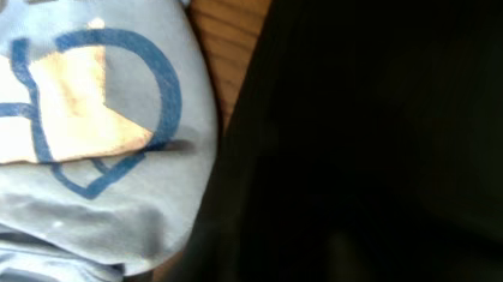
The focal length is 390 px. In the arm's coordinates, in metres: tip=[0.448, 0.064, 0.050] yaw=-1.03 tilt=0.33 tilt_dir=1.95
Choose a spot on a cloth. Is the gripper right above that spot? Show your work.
Cloth: pixel (55, 117)
Where the gripper would land: (320, 150)
Offset right in the image: about -0.097 m
Offset up in the image: about 0.006 m
Image right, in the arm's axes = (cos(yaw), sin(yaw)) = (cos(-1.03), sin(-1.03)) = (0.515, -0.857)
Image up, in the arm's axes = (-sin(yaw), cos(yaw)) = (0.857, 0.515)
Move = offset right * image right + offset up * image up = -0.097 * (0.515, -0.857) + 0.006 * (0.857, 0.515) = (-0.045, 0.086) m
Target = tip + move = (0.448, 0.064) + (-0.045, 0.086) = (0.403, 0.150) m
Distance to move = sqrt((-0.045)^2 + 0.086^2) = 0.097 m
Lined up (within 0.02 m)? 0.097 >= 0.02, so no
